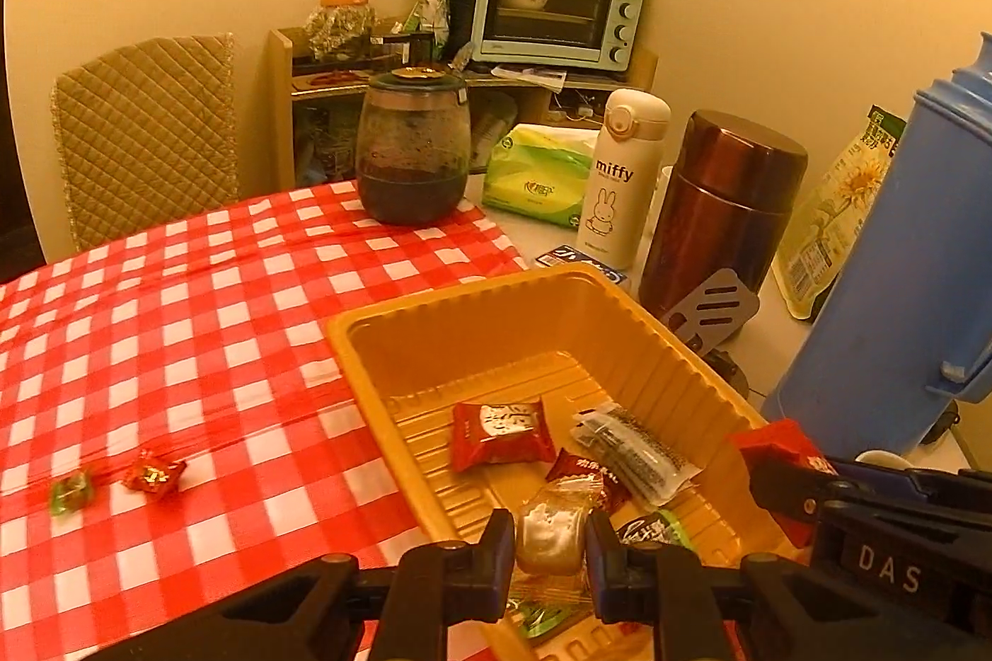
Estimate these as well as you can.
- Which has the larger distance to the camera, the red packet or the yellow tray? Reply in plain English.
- In terms of distance to the camera, between the red packet and the yellow tray the larger belongs to the yellow tray.
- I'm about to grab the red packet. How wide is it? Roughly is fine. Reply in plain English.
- Side to side, the width of the red packet is about 37 millimetres.
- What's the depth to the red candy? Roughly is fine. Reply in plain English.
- The estimated depth of the red candy from the camera is 258 millimetres.
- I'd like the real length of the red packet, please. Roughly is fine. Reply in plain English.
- In the real world, the longest dimension of the red packet is about 61 millimetres.
